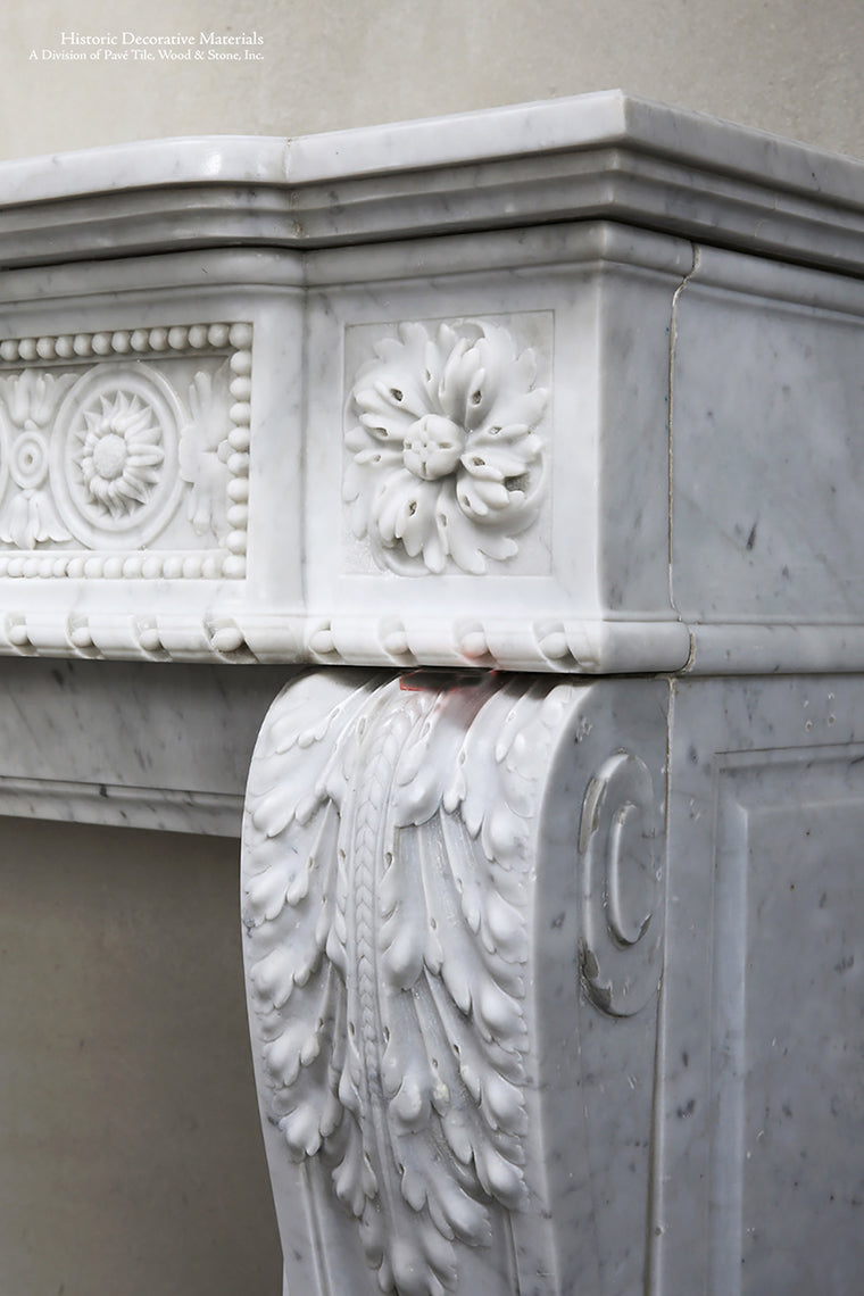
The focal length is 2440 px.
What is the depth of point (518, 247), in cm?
105.5
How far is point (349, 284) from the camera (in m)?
1.11
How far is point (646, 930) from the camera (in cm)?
108.3
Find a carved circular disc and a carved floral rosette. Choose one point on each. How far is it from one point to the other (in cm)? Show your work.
Carved circular disc: pixel (621, 887), depth ~ 106.3 cm
Carved floral rosette: pixel (445, 447), depth ~ 107.3 cm
Offset across the image ~ 20.7 cm
Depth offset = 107.3 - 106.3 = 1.0 cm
Total distance = sqrt(offset across the image**2 + depth offset**2) = sqrt(20.7**2 + 1.0**2) = 20.7 cm
